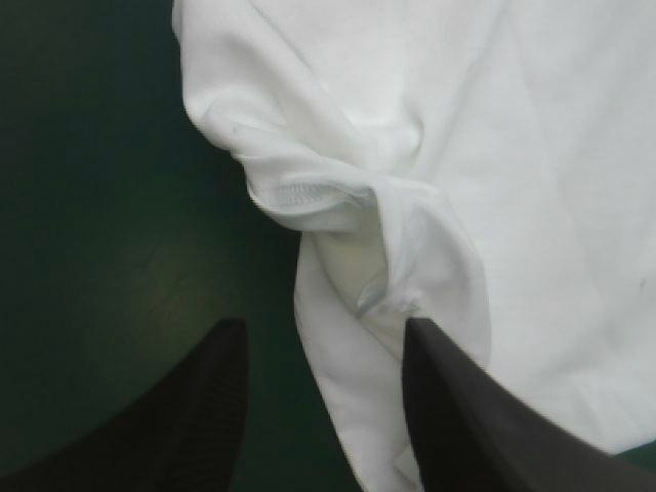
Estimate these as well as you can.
How far from the spot at (25, 309) is the T-shirt at (410, 154)? I need it in m.

roughly 0.179 meters

Tell me the distance from the camera to the spot at (614, 41). I need it in m.

Roughly 0.189 meters.

From where this photo was taken, how far away is the T-shirt at (410, 154)? I need it in m.

The T-shirt at (410, 154) sits about 0.192 meters away.

Distance of the spot at (86, 33) from the lens? I need it in m.

Close to 0.206 meters.

